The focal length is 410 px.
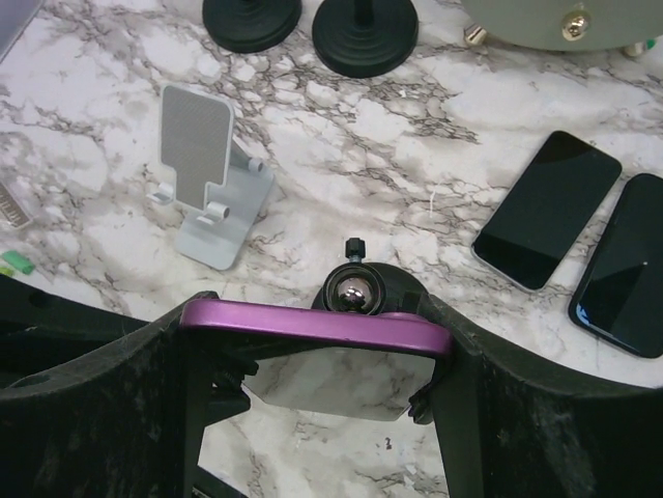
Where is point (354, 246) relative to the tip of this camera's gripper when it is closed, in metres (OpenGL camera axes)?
(0.015, 0.022, -0.040)

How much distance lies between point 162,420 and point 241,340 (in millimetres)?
26

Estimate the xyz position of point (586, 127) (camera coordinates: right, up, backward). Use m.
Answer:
(0.239, 0.118, -0.381)

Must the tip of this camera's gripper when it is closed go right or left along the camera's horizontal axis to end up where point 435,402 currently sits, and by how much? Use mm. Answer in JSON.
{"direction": "right", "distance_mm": 37}

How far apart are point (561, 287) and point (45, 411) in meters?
0.376

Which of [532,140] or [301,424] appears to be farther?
[532,140]

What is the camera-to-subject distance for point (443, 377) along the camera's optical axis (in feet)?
0.371

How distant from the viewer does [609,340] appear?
330 mm

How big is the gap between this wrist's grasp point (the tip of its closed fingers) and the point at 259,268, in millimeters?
244

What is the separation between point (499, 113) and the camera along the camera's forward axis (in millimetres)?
393

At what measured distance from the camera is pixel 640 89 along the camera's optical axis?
38.3 cm

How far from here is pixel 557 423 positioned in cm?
5.5

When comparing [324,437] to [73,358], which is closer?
[73,358]

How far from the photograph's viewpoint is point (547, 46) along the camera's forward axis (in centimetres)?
37.9

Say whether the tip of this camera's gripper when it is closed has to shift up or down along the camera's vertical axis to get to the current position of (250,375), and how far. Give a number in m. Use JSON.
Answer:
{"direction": "down", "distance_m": 0.022}

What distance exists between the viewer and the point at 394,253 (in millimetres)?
373

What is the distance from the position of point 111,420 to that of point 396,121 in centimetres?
38.0

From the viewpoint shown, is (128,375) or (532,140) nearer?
(128,375)

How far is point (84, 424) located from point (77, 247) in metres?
0.410

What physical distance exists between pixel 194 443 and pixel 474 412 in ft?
0.261

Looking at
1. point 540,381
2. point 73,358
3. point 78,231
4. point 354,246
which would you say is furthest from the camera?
point 78,231

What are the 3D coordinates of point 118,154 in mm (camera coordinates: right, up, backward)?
(-232, 105, -432)

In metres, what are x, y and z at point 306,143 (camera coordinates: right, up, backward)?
(-0.029, 0.109, -0.409)

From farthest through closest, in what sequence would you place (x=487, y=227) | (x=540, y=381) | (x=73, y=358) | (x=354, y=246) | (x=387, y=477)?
1. (x=487, y=227)
2. (x=387, y=477)
3. (x=354, y=246)
4. (x=73, y=358)
5. (x=540, y=381)

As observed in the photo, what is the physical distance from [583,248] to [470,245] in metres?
0.097

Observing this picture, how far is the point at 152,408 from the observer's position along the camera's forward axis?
0.300 ft

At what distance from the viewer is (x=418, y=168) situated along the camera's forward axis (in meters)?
0.389
